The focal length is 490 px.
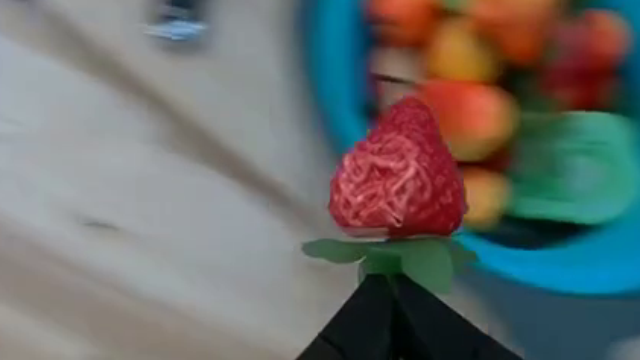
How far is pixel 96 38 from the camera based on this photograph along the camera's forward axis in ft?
0.83

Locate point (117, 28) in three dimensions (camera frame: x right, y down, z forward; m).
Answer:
(-0.100, -0.075, 0.254)

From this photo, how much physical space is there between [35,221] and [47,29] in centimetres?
11.5

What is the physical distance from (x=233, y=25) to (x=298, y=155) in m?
0.08

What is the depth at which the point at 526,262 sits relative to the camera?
8.47 inches

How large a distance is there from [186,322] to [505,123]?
185 millimetres

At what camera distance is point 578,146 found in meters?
0.21

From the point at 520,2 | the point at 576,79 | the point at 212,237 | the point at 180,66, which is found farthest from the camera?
the point at 212,237

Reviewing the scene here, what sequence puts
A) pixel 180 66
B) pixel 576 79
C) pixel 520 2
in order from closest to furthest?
pixel 520 2, pixel 576 79, pixel 180 66

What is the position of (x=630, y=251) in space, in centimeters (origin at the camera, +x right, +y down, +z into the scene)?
(13.8, 3.2, 21.1)

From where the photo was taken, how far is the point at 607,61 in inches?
8.85

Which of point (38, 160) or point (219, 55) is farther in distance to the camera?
point (38, 160)

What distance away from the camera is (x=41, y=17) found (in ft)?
1.00

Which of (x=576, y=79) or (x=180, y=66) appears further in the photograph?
(x=180, y=66)

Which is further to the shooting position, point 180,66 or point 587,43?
point 180,66

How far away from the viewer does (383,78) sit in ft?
0.70

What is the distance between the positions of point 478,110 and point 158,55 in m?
0.15

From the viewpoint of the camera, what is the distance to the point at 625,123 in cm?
21.0

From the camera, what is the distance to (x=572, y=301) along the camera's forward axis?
218mm

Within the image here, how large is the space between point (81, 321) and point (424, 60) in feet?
0.70

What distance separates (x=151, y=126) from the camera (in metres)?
0.29

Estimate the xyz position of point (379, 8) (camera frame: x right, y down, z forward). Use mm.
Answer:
(25, -71, 207)

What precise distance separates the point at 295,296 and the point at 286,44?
130 mm
